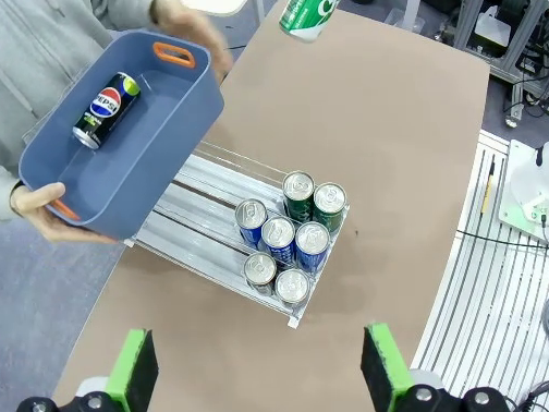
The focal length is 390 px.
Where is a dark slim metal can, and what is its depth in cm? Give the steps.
Location: (329, 195)
Edge pixels: (314, 208), (344, 208)
Span in pixels = 344 - 314 = 30 px
True span ≈ 4.8 cm
Depth = focal length · true span / span in pixels = 390 · 4.8 / 30 = 62.4 cm
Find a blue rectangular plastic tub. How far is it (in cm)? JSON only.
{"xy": [162, 138], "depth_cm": 49.6}
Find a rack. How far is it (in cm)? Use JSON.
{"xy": [191, 230], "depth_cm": 75.9}
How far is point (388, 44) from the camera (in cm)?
88.8
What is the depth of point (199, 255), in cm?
74.0
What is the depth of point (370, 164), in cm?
77.7
